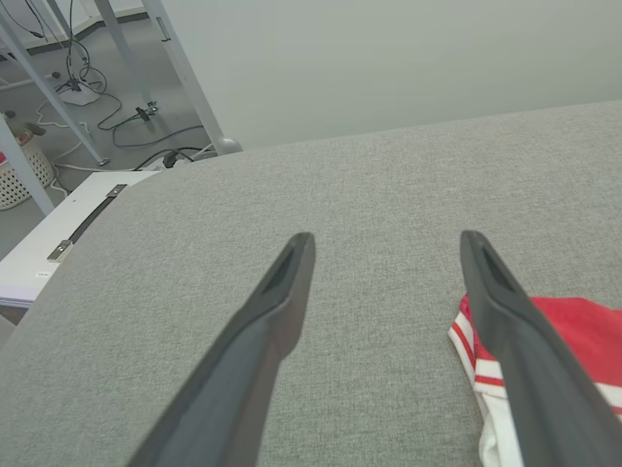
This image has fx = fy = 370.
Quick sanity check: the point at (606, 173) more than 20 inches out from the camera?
no
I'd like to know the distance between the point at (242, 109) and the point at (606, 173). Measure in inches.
~22.3 inches
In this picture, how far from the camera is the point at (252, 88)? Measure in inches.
~24.9 inches
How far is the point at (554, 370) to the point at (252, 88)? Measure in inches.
~25.5 inches
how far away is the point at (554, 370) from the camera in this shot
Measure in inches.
~2.3 inches
